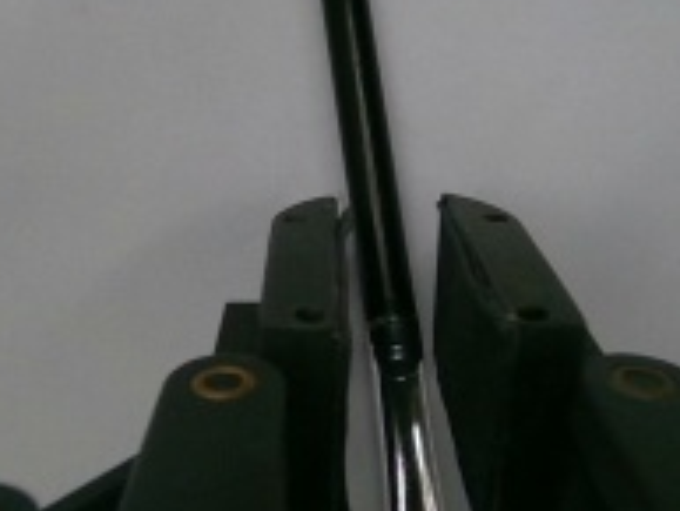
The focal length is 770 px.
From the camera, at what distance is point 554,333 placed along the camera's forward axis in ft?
0.236

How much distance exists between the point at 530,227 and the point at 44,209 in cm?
7.7

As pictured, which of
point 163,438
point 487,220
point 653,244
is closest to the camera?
point 163,438

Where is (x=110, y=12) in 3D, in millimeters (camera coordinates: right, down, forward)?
(-39, -41, 125)

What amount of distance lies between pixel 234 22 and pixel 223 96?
0.013 meters

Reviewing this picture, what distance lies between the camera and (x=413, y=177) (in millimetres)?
118

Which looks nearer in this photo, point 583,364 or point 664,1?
point 583,364

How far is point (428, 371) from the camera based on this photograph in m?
0.096

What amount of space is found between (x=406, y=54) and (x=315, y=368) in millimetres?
66

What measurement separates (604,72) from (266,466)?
8.7 cm

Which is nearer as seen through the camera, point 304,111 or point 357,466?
point 357,466

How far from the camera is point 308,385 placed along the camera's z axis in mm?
73

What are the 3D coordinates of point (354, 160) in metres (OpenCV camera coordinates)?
(0.002, -0.015, 0.117)

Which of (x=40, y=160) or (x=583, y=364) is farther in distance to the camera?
(x=40, y=160)

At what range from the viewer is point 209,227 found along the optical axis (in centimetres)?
11.9

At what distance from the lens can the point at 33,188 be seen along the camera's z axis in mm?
122

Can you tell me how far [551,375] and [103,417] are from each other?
72mm

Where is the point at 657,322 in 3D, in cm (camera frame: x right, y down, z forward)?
(4.6, 1.0, 11.3)

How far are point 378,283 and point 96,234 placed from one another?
51 millimetres

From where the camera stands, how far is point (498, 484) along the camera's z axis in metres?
0.078

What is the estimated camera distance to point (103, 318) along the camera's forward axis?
0.389ft

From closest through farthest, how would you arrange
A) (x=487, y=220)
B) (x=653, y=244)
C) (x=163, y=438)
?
(x=163, y=438) → (x=487, y=220) → (x=653, y=244)

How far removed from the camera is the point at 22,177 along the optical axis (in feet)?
0.402
